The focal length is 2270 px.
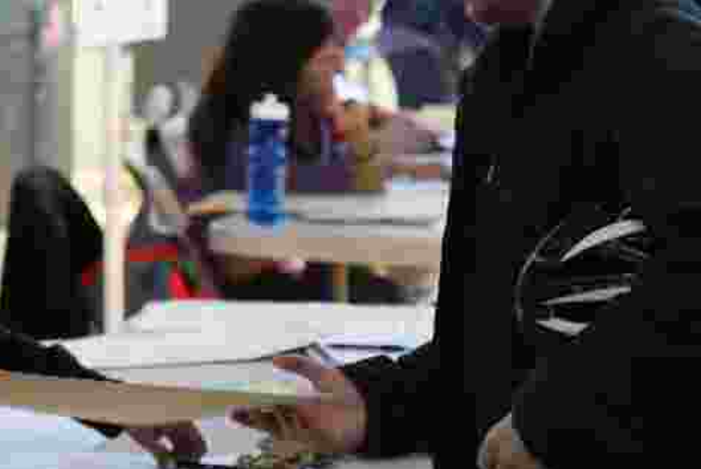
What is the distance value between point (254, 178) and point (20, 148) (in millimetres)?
3542

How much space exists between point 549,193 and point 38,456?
3.10 ft

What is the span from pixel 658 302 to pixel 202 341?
1.50 meters

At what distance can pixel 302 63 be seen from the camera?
5.01m

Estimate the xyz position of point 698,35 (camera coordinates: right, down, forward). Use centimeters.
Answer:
(28, -16, 185)

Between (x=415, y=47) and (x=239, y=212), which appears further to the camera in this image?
(x=415, y=47)

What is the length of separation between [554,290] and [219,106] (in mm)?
3278

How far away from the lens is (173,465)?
2.47 metres

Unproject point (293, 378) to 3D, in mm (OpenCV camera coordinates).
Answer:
(-71, 177, 2798)

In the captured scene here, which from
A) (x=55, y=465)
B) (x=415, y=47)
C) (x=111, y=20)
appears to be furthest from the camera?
(x=415, y=47)

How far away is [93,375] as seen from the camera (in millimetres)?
2701

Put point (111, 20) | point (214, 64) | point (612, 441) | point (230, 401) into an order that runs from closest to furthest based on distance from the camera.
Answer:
1. point (612, 441)
2. point (230, 401)
3. point (111, 20)
4. point (214, 64)

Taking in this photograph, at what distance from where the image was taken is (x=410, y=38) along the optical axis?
6.99m

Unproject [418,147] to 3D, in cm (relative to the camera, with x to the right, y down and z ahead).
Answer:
(18, -23, 588)

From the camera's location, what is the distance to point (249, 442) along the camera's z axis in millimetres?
2615

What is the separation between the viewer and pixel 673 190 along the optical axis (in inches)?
69.0

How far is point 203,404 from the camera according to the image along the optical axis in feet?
6.92

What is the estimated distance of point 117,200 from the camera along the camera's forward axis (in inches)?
169

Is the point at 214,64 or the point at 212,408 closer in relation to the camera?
the point at 212,408

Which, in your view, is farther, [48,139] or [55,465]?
[48,139]

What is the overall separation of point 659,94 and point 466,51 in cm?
534

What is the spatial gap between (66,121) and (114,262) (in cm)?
469

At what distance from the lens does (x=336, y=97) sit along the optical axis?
205 inches
